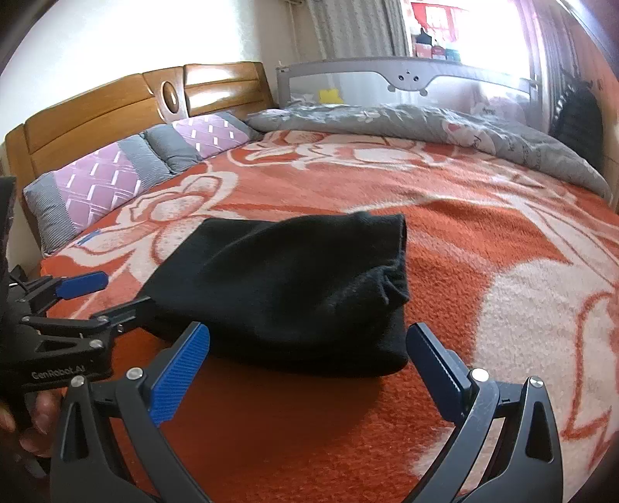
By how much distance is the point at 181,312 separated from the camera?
16.5 cm

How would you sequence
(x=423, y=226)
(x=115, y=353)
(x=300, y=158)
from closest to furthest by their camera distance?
(x=115, y=353) → (x=423, y=226) → (x=300, y=158)

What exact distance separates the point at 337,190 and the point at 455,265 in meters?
0.289

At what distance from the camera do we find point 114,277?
0.314 m

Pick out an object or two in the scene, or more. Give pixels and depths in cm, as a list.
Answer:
- pants [290, 286]: 17.3 cm

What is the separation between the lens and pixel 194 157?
0.942 meters

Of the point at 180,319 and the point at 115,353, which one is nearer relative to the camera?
the point at 180,319

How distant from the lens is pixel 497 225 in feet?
0.994

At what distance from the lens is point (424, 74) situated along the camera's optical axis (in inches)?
43.08

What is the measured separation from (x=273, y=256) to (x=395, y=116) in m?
0.928

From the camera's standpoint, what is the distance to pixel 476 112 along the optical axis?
3.465 feet

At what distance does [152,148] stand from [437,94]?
5.634ft

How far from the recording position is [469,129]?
0.661 m

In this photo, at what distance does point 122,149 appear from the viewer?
2.389 ft

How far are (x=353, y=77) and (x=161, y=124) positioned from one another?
1324 millimetres

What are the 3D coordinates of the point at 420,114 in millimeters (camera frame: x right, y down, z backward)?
(459, -585, -775)

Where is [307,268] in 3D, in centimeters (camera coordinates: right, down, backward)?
(0.0, 0.9, -18.0)

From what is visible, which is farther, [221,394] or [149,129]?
[149,129]
